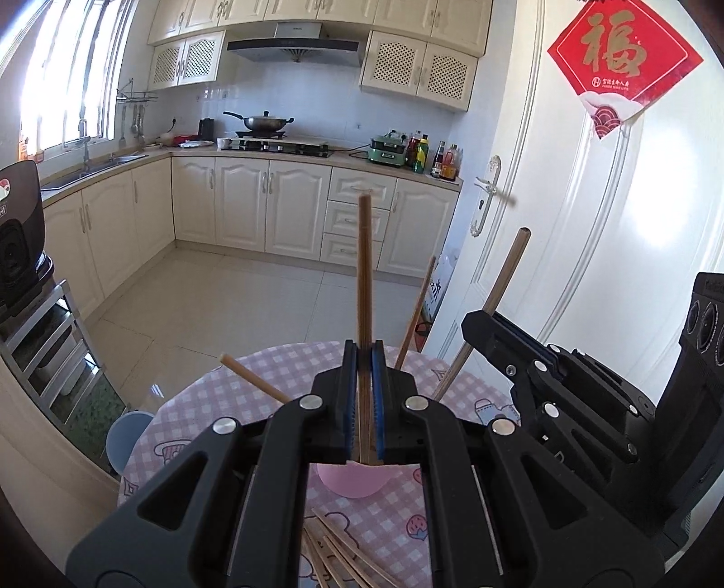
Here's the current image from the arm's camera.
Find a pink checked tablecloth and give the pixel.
<181, 430>
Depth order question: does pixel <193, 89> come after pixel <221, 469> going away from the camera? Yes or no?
yes
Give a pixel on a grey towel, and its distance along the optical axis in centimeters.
not visible
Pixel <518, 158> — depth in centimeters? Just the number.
59.0
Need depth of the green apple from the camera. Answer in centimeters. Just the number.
no green apple visible
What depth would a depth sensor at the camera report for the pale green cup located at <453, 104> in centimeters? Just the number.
pale green cup not visible
